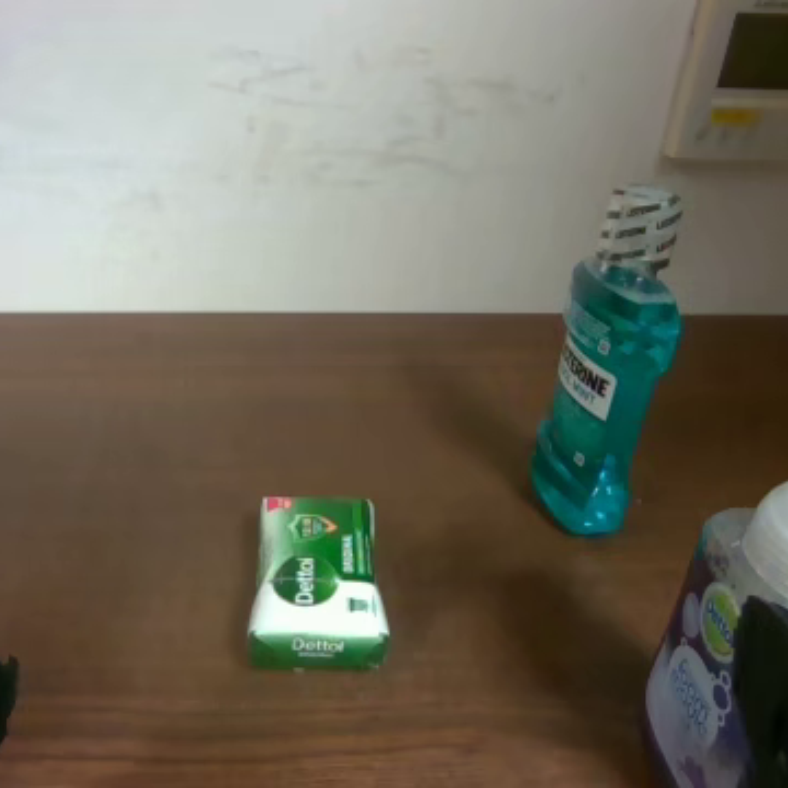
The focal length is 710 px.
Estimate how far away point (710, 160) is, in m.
0.591
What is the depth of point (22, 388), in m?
0.496
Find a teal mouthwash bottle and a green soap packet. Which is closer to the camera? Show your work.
Teal mouthwash bottle: at (622, 314), depth ≈ 32.8 cm
Green soap packet: at (316, 627), depth ≈ 28.5 cm
Depths: 28.5 < 32.8
Closer to the camera: green soap packet
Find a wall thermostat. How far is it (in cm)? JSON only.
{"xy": [769, 58], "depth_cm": 55.1}
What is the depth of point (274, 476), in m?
0.417
